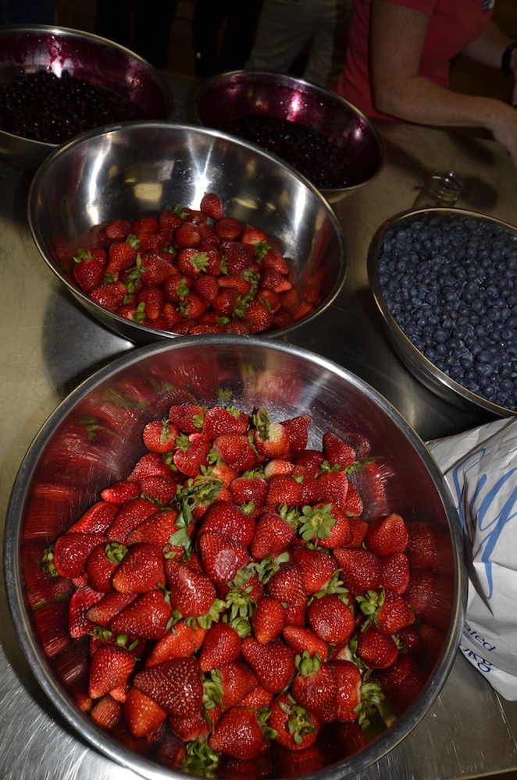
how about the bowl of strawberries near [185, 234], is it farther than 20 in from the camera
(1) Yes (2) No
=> 1
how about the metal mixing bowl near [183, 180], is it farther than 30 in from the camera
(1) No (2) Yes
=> 2
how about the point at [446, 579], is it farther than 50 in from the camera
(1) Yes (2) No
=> 2
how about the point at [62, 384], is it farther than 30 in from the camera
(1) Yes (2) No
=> 1
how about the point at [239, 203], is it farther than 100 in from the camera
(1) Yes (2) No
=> 2
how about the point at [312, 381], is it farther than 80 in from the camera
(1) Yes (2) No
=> 2
